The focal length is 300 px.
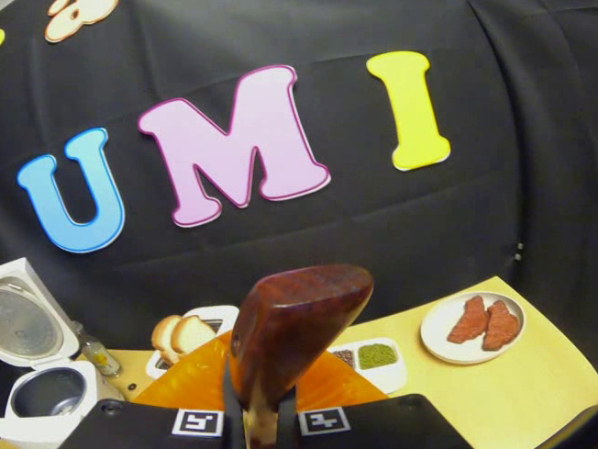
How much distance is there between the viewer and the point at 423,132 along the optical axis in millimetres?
605

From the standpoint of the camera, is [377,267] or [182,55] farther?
[377,267]

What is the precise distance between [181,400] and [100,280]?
2.392ft

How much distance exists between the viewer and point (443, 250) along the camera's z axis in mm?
704

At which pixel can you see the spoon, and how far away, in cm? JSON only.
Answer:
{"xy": [297, 327], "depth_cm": 6.5}

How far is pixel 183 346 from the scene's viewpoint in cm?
38.4

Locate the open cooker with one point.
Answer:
[46, 399]

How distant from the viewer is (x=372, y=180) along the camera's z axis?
62.2 cm

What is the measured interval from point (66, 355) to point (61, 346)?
0.023 m

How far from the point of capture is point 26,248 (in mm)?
555

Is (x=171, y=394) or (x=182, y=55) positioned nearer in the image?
(x=171, y=394)

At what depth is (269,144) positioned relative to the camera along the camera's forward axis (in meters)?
0.574

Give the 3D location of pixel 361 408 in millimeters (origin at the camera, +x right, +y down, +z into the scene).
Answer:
(21, 63, 71)

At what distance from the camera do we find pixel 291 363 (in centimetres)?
7.3

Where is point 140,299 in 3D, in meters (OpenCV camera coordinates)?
(-0.392, 0.228, 0.651)

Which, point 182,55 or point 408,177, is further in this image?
point 408,177

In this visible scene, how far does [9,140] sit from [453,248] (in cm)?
124.1

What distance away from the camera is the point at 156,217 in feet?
1.947

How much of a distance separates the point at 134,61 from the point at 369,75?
52.4cm
